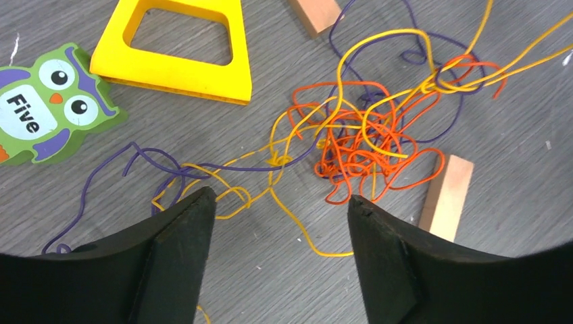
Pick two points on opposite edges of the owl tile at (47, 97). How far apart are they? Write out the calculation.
Real span ≈ 5.4 cm
Edge pixels: (35, 62), (69, 155)
Span in the image = sqrt((69 - 35)^2 + (155 - 62)^2) = 99 px
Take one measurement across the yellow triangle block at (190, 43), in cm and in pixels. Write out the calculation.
Real span ≈ 8.4 cm
Edge pixels: (105, 29), (247, 53)
Span in the image = sqrt((247 - 105)^2 + (53 - 29)^2) = 144 px
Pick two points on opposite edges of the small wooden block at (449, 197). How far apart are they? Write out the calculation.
Real span ≈ 2.8 cm
Edge pixels: (427, 191), (463, 201)
Span in the image = sqrt((463 - 427)^2 + (201 - 191)^2) = 37 px
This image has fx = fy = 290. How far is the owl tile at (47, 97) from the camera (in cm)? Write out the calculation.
Distance = focal length * real span / span in the image = 290 * 5.4 / 99 = 15.8 cm
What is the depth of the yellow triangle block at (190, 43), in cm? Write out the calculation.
Distance = focal length * real span / span in the image = 290 * 8.4 / 144 = 16.9 cm
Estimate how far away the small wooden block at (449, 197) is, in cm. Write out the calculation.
Distance = focal length * real span / span in the image = 290 * 2.8 / 37 = 21.9 cm
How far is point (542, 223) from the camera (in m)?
0.266
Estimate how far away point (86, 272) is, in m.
0.054
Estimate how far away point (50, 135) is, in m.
0.161
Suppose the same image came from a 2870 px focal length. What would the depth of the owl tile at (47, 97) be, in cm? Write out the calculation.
Distance = focal length * real span / span in the image = 2870 * 5.4 / 99 = 156.5 cm
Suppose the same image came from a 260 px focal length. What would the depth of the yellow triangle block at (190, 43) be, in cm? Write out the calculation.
Distance = focal length * real span / span in the image = 260 * 8.4 / 144 = 15.2 cm
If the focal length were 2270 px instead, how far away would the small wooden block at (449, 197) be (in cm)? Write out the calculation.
Distance = focal length * real span / span in the image = 2270 * 2.8 / 37 = 171.8 cm
